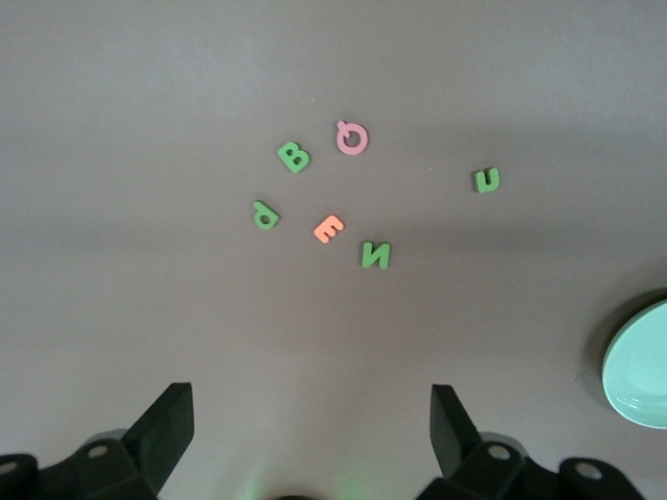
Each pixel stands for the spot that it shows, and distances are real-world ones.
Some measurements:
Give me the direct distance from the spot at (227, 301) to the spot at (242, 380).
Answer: ~124 mm
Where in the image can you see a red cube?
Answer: No red cube in view
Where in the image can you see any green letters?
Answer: (293, 158)
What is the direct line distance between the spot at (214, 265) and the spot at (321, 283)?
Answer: ~135 mm
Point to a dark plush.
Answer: No dark plush visible
